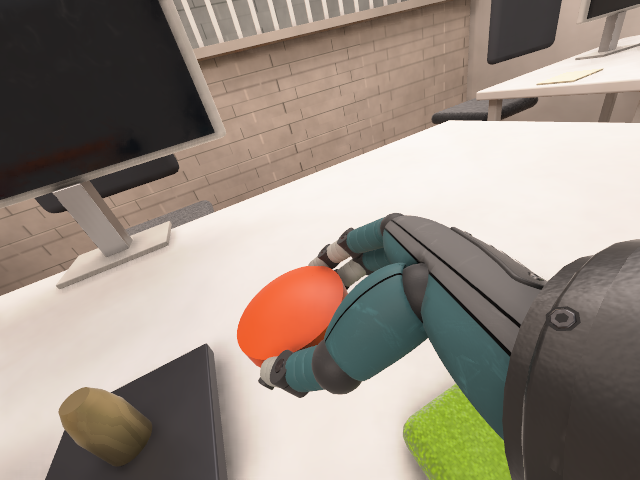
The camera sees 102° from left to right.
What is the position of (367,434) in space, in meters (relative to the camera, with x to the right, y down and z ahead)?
(0.036, 0.146, 0.196)

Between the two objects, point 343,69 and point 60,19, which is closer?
point 60,19

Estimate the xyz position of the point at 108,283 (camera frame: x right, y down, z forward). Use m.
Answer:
(-0.409, 0.084, 0.505)

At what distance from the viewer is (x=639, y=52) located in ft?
4.045

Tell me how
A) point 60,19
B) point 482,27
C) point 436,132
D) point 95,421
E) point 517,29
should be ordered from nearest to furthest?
point 95,421, point 60,19, point 436,132, point 517,29, point 482,27

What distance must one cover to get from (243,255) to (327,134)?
7.860 feet

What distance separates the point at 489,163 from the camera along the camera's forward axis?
0.542 meters

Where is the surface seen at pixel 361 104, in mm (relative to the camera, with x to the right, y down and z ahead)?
(417, -1361, 2625)

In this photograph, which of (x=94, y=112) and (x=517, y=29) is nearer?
(x=94, y=112)

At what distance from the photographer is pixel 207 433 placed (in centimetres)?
19.9

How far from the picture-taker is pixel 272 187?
2574 mm

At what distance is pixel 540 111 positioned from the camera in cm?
254.4

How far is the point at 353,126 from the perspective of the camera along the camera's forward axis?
268.1 centimetres

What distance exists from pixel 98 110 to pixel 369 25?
267.6 centimetres

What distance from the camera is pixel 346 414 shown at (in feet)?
0.694

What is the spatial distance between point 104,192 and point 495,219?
1.278 metres

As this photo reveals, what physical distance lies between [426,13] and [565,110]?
1584 millimetres

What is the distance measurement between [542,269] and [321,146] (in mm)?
2540

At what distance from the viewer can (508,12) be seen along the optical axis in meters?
1.500

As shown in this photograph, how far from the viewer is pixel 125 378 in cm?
29.8

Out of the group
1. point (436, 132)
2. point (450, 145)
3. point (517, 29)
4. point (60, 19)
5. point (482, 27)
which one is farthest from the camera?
point (482, 27)

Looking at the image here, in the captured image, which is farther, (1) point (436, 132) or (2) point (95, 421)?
(1) point (436, 132)

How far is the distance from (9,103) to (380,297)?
698 mm
